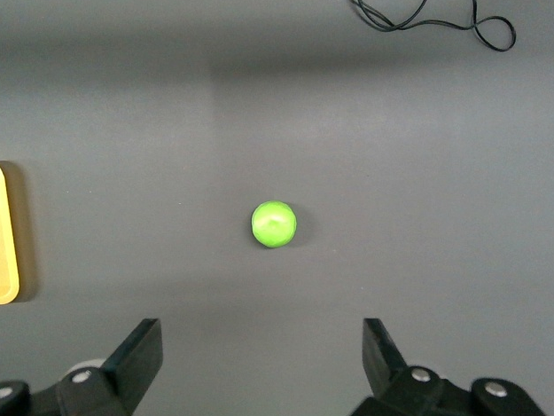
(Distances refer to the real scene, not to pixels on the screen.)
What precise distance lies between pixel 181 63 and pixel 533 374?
2.843 ft

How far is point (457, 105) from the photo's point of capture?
59.6 centimetres

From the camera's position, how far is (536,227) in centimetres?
61.4

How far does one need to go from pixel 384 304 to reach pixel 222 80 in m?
0.50

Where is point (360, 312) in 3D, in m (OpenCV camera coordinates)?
(0.155, 0.195, 0.636)

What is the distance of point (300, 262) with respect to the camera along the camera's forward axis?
0.63m

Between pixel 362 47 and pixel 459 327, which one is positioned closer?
pixel 362 47

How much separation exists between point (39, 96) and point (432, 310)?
813 millimetres

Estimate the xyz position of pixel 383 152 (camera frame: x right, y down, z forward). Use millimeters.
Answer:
(188, -99, 606)

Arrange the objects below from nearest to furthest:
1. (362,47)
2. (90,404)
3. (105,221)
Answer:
1. (90,404)
2. (362,47)
3. (105,221)

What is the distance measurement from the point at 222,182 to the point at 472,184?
1.467 ft

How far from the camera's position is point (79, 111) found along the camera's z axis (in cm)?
61.0

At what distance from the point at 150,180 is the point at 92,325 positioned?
0.30m

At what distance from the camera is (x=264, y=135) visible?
607 mm

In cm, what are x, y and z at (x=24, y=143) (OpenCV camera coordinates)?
(-45.8, -11.7, 61.7)

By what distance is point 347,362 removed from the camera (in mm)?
647

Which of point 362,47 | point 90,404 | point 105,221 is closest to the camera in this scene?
point 90,404

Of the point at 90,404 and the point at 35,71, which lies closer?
the point at 90,404

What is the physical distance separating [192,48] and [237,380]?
616 millimetres

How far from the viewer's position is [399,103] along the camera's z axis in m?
0.60

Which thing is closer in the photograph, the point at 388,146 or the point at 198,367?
the point at 388,146

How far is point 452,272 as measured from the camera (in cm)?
62.5

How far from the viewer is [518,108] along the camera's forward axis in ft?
1.95
